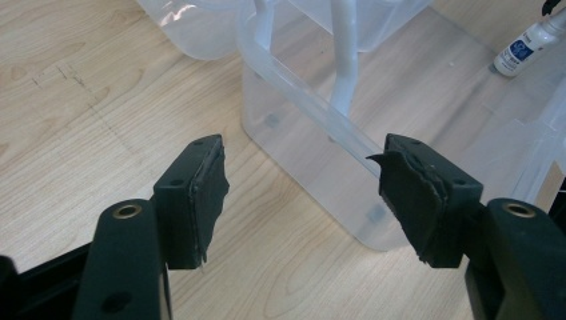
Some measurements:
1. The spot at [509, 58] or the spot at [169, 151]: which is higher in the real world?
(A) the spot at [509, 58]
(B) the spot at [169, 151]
A
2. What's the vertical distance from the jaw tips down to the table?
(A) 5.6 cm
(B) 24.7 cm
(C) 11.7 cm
C
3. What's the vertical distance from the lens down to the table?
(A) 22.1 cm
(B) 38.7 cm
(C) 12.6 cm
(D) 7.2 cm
A
